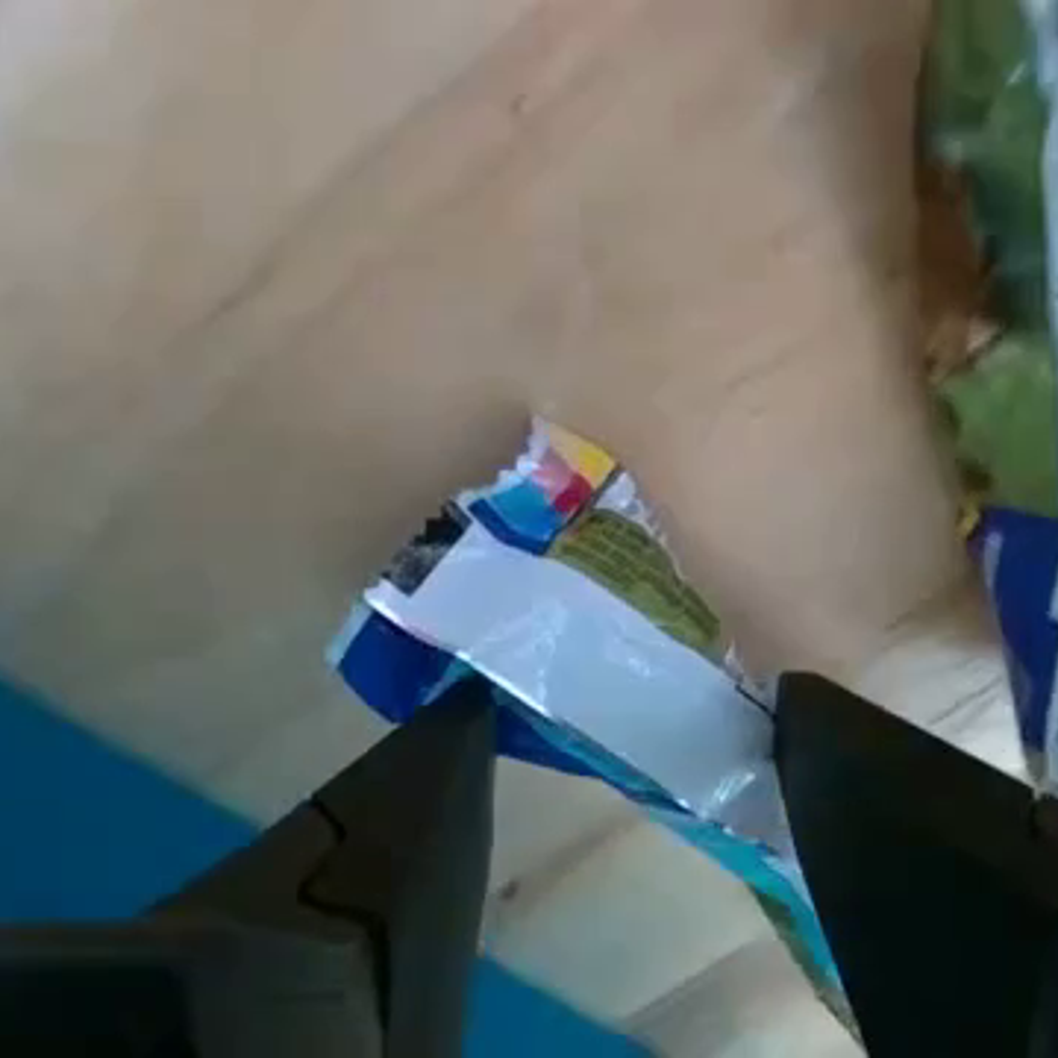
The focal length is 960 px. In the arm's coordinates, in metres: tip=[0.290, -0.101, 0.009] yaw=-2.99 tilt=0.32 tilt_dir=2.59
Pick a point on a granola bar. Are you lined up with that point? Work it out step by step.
Granola bar: pixel (562, 621)
Going straight down, the gripper lands at: (627, 705)
Gap right in the image ≈ -0.008 m
Gap up in the image ≈ 0.013 m
Image right, in the arm's axes = (cos(yaw), sin(yaw)) = (cos(-2.99), sin(-2.99)) = (-0.989, -0.151)
Image up, in the arm's axes = (-sin(yaw), cos(yaw)) = (0.151, -0.989)
Move = gap right × image right + gap up × image up = -0.008 × (-0.989, -0.151) + 0.013 × (0.151, -0.989) = (0.010, -0.012) m
Goal = tip + move = (0.290, -0.101) + (0.010, -0.012) = (0.300, -0.113) m
Length of the move = √(0.010² + (-0.012)²) = 0.016 m
Lined up (within 0.02 m)? 0.016 < 0.02, so yes
